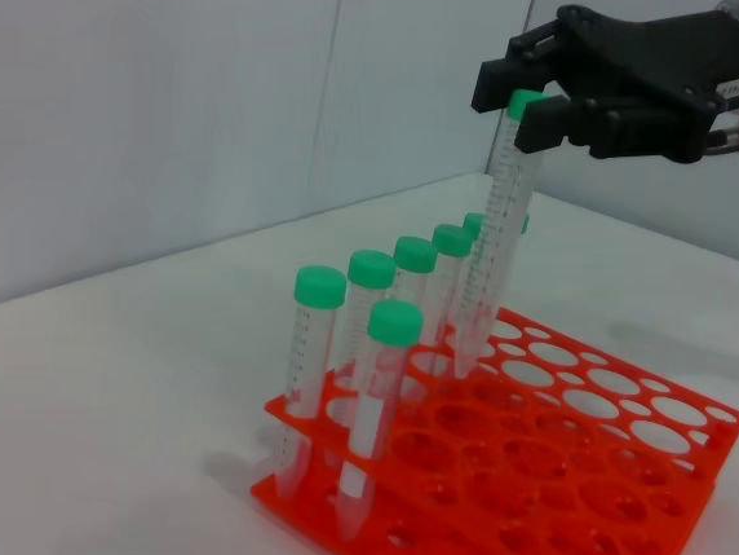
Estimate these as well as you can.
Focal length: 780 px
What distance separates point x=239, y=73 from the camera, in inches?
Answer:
23.1 in
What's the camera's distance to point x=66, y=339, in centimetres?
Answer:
45.3 cm
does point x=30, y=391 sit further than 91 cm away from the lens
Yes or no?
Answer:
No
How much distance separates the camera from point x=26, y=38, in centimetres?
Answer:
43.6 cm
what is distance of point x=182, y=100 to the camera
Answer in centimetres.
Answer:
54.9 cm
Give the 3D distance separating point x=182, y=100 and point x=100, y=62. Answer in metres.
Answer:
0.075 m
